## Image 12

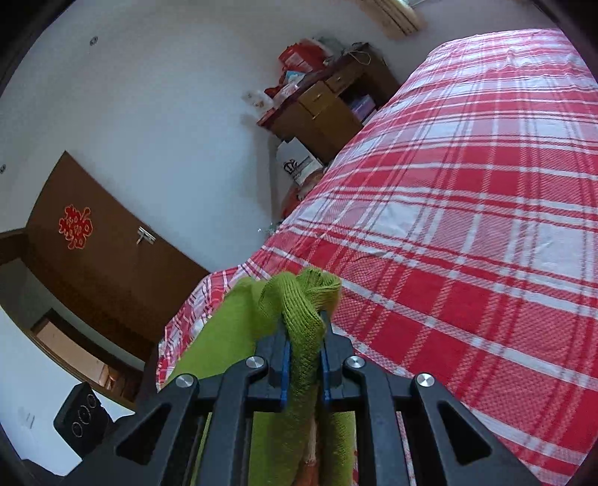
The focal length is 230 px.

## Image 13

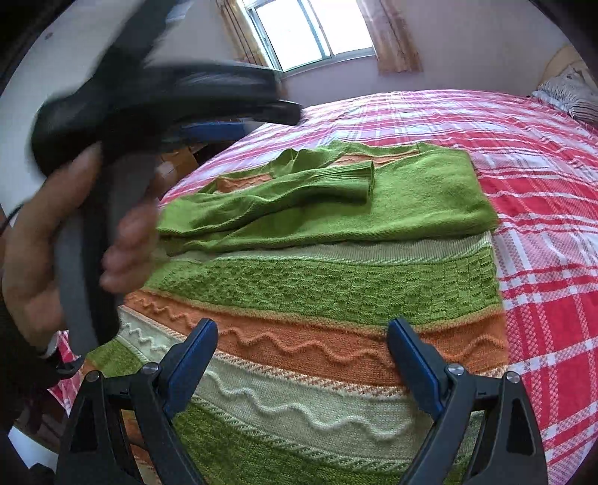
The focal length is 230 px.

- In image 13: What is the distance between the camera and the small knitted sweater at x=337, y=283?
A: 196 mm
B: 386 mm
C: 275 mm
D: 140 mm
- D: 140 mm
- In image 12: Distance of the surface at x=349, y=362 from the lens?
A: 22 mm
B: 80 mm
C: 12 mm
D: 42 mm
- B: 80 mm
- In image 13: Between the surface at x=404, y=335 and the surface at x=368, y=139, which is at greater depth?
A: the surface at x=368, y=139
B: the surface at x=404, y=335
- A: the surface at x=368, y=139
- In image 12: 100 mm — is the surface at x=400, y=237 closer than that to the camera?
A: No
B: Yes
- A: No
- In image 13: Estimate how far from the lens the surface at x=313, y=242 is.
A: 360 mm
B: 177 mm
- B: 177 mm
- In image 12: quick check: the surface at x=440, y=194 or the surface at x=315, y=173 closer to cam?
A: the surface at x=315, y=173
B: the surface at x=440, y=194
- B: the surface at x=440, y=194
